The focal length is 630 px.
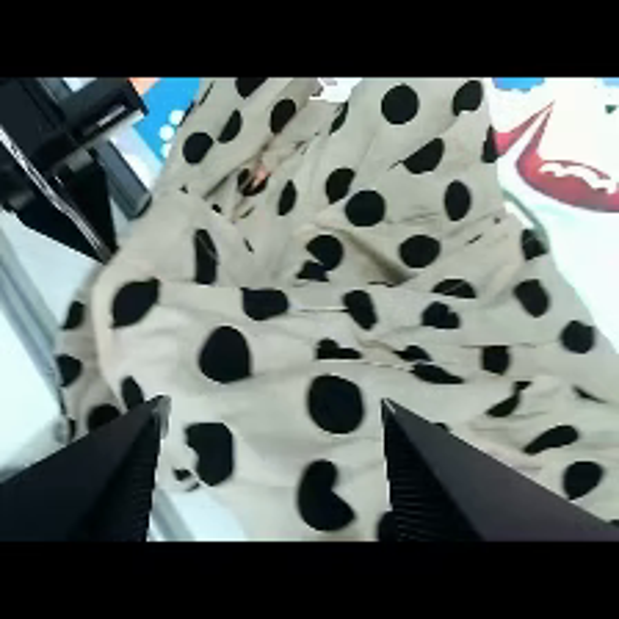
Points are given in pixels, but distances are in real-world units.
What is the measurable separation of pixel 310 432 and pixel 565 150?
269 mm

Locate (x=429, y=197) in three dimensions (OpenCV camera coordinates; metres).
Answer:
(0.113, -0.103, 0.446)

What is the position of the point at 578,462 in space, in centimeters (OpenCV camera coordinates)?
(19.9, 7.7, 40.8)

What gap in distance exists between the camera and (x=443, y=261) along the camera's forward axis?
44.9cm

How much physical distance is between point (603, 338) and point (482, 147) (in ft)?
0.503

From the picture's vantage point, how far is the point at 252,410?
0.362m

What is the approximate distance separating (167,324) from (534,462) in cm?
25.0

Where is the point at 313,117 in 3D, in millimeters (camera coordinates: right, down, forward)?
(36, -180, 505)

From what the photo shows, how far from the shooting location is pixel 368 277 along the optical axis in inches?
18.27

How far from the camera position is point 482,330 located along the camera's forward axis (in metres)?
0.434

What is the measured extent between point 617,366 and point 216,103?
1.171 feet

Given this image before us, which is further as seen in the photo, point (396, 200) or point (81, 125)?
point (396, 200)

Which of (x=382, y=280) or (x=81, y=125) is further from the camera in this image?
(x=382, y=280)

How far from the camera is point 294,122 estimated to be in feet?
1.673

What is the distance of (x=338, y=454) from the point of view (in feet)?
1.199

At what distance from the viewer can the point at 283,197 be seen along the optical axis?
1.607ft

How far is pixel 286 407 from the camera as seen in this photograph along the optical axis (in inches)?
14.33

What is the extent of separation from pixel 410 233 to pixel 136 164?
0.255 meters

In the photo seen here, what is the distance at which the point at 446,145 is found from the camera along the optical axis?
44.2cm

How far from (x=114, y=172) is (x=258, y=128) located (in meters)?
0.141
